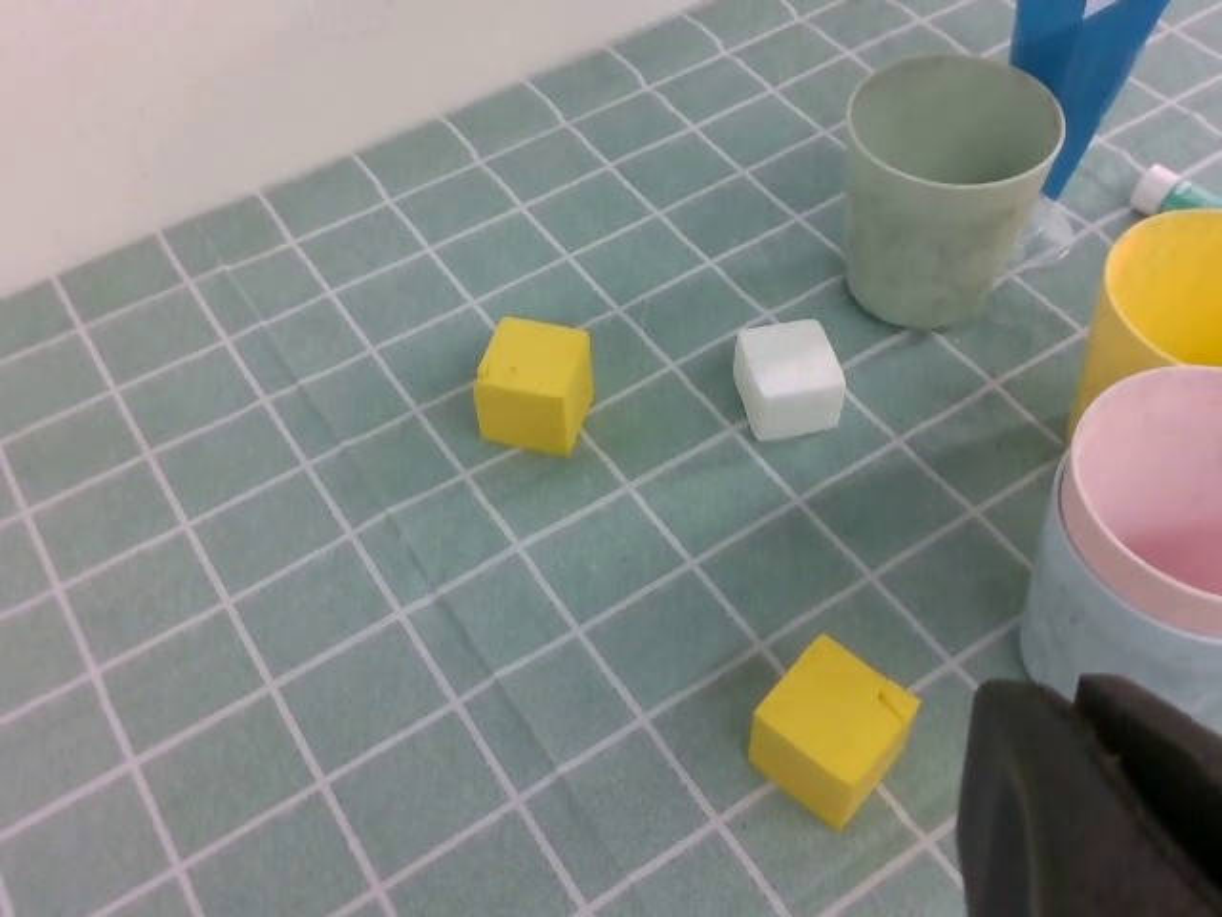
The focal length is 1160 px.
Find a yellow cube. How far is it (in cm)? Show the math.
Pixel: (835, 726)
Edges: (783, 790), (876, 671)
Span in pixels = √((876 - 783)² + (790 - 671)²) = 151 px
True span ≈ 4.7 cm
Distance from the camera = focal length · true span / span in pixels = 1160 · 4.7 / 151 = 36.1 cm
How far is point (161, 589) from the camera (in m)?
0.425
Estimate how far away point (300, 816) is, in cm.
36.8
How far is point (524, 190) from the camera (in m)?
0.562
